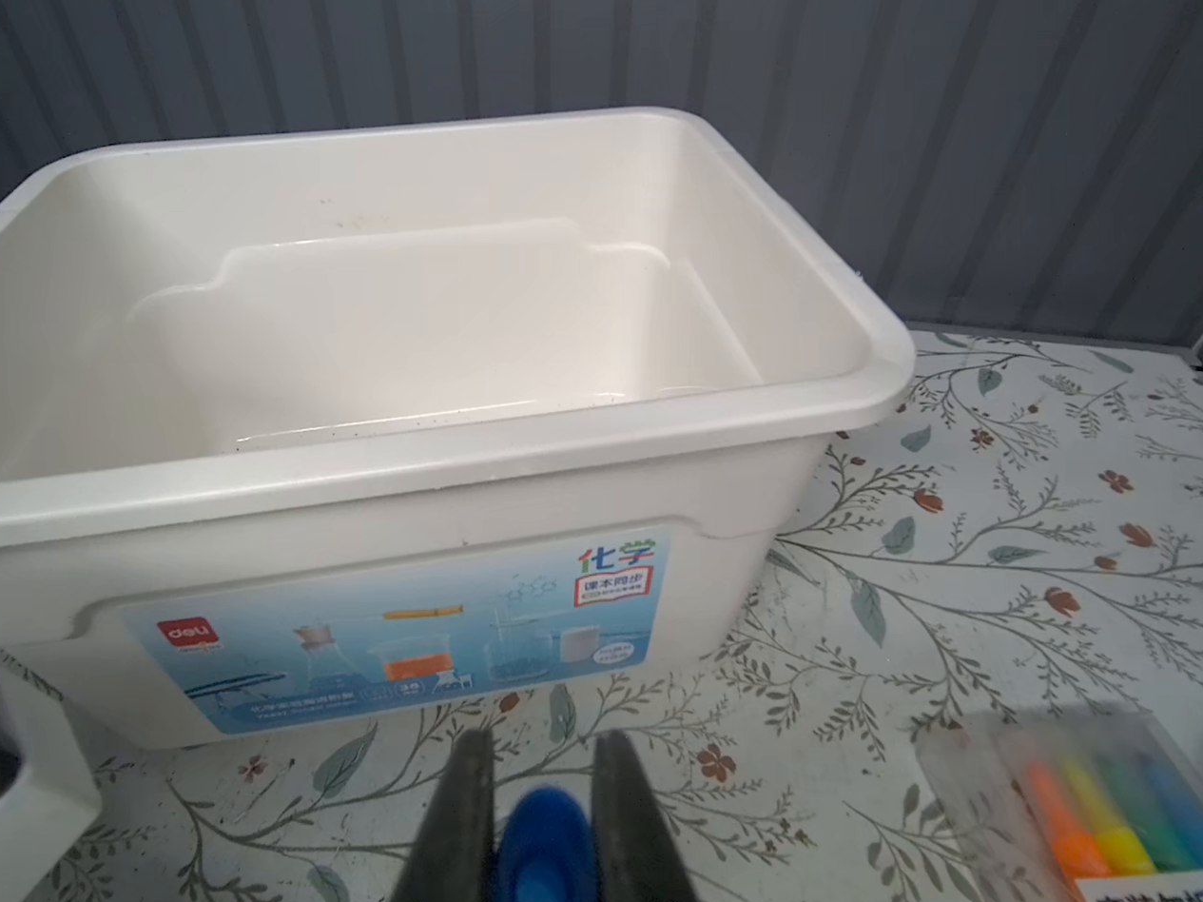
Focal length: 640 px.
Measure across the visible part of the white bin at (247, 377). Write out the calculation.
True size ≈ 26.0 cm
Opposite edges: (287, 136), (331, 717)
Apparent size = sqrt((331 - 287)^2 + (717 - 136)^2) = 583 px
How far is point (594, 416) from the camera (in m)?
0.171
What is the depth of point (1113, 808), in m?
0.244
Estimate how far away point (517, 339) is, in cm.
40.9
